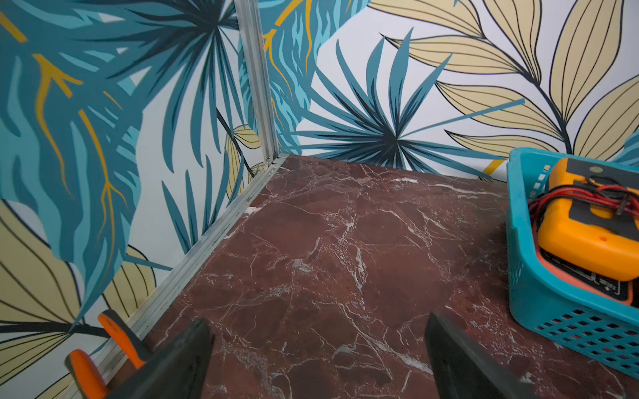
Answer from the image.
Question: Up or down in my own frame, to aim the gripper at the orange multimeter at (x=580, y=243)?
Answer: down

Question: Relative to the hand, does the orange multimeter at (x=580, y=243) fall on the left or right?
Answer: right

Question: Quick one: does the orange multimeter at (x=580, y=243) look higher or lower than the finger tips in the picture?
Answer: higher

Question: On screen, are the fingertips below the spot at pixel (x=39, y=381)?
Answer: no

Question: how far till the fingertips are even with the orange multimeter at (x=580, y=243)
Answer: 0.093 m

